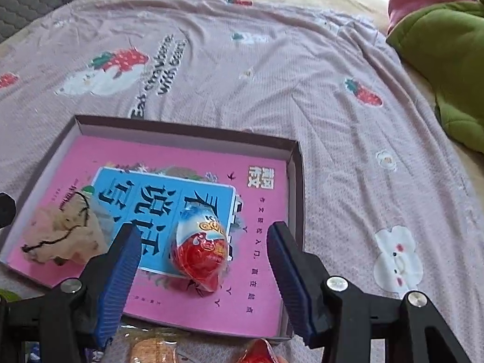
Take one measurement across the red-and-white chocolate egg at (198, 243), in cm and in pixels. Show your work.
Real size ≈ 4.8 cm
Edge pixels: (174, 235), (228, 254)
Size in pixels = √((228 − 174)² + (254 − 235)²) = 57 px
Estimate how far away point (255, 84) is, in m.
0.45
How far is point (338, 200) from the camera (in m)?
0.30
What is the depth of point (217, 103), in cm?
41.8
